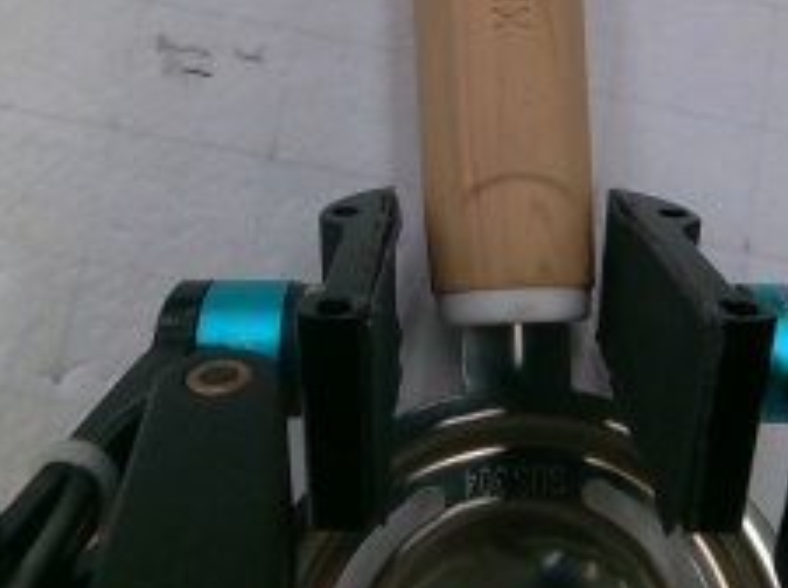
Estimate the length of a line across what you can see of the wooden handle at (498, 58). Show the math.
True size ≈ 2.1 cm
Endpoints: (420, 62), (584, 55)
Size in the image = √((584 − 420)² + (62 − 55)²) = 164 px
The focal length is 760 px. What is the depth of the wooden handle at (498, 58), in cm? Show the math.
Distance = focal length × true size ÷ size in the image = 760 × 2.1 ÷ 164 = 9.7 cm
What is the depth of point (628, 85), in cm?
11.6
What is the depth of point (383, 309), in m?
0.074
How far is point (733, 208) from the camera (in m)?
0.115
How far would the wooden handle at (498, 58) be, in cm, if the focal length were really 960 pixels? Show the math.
Distance = focal length × true size ÷ size in the image = 960 × 2.1 ÷ 164 = 12.3 cm
